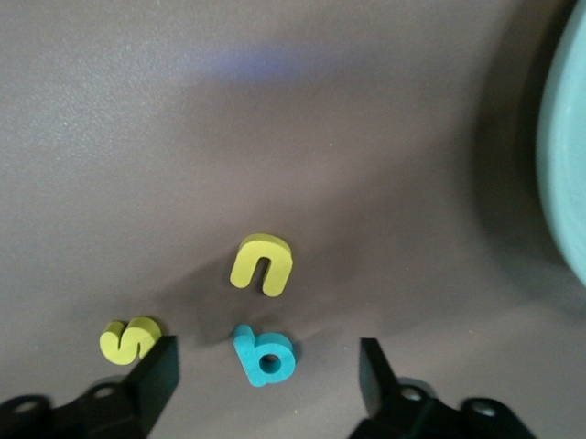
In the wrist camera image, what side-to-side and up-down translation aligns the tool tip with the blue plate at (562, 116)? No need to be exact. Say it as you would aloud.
Ten centimetres to the right, ten centimetres up.
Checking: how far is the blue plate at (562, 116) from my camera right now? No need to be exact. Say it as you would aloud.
Eleven centimetres.
